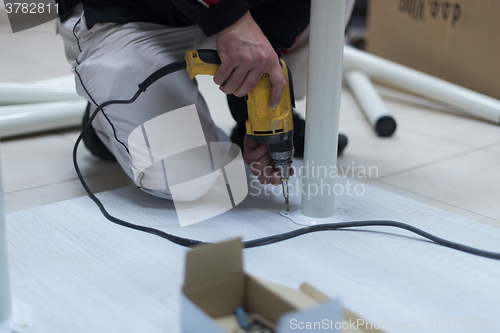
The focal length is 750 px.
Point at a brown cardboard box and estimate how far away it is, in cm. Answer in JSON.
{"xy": [253, 295], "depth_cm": 89.7}
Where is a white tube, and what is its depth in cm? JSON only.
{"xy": [370, 102], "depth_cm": 178.8}
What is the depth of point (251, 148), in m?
1.268
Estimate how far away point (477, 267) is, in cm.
105.0
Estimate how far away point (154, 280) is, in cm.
101.0
